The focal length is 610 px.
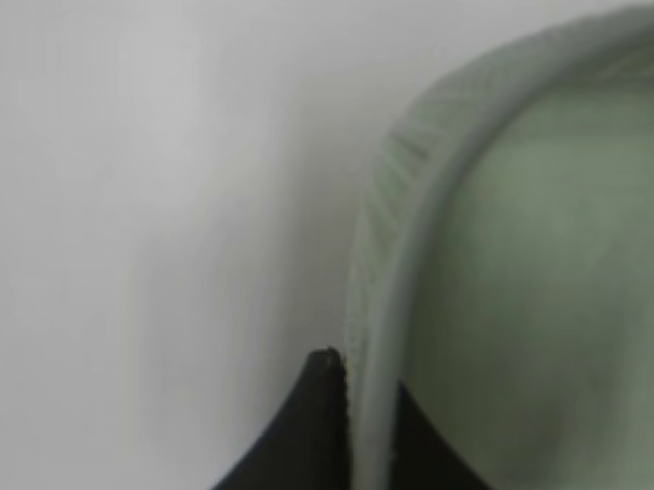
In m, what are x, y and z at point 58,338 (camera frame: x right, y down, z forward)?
(-0.097, 0.034, 0.224)

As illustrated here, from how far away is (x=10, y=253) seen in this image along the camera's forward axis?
21.7cm

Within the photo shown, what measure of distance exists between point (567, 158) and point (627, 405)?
0.079 meters

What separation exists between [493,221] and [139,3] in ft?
0.437

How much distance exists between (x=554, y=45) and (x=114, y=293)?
0.556 feet

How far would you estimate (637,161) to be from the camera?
0.569 ft

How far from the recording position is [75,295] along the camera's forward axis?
0.724 feet

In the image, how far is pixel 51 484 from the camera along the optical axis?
0.235 metres

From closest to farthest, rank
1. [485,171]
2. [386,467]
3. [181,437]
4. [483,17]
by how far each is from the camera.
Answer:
[386,467] < [485,171] < [483,17] < [181,437]

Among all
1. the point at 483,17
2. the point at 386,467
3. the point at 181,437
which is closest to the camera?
the point at 386,467

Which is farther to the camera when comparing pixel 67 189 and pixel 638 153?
pixel 67 189

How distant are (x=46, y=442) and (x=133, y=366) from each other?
0.045 m

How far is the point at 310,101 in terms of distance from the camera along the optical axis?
20.7cm

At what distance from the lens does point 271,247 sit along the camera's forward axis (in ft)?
0.714

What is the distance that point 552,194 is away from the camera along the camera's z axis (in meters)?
0.173

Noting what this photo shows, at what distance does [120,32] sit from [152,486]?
0.544ft

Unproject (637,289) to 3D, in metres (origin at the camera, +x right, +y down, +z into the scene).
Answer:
(0.092, 0.013, 0.180)

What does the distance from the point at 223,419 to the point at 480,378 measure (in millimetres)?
101

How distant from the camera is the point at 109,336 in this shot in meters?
0.224

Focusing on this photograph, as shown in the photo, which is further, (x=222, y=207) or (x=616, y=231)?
(x=222, y=207)

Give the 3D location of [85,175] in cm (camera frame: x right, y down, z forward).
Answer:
(-8.3, -2.4, 21.2)

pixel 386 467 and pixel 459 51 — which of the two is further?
pixel 459 51

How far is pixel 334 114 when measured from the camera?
20.8cm
